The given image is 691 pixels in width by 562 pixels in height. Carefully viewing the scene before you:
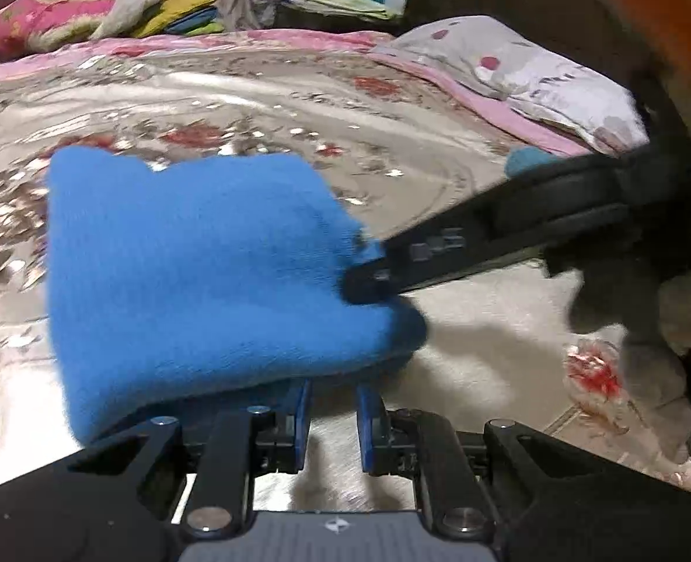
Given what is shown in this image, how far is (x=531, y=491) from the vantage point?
64 mm

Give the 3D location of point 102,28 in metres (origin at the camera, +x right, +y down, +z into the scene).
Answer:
(-0.835, -0.879, 1.150)

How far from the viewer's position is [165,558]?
0.047 meters

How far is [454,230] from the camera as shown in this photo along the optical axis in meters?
0.128

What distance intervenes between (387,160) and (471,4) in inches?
41.41

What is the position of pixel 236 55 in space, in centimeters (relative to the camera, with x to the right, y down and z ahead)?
(-21.7, -45.5, 77.6)

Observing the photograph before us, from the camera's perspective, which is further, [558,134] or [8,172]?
[558,134]

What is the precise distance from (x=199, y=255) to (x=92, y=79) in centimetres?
58.3

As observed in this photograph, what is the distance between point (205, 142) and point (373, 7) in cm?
135.9

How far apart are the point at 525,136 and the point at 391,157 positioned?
35.2 centimetres

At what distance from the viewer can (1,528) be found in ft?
0.141

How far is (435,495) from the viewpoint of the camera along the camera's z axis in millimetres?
65

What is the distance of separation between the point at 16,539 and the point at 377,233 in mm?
309

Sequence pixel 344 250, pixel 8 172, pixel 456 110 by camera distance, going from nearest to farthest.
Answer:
pixel 344 250 < pixel 8 172 < pixel 456 110

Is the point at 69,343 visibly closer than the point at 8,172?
Yes

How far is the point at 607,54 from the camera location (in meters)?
0.834

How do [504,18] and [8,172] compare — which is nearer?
[8,172]

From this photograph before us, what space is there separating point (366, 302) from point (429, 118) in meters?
0.579

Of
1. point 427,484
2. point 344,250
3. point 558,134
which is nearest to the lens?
point 427,484

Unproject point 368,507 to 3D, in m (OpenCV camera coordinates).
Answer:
(0.010, 0.094, 0.165)

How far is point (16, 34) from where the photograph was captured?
3.404 feet

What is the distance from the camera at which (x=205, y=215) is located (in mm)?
207

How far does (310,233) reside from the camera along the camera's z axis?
0.207 meters
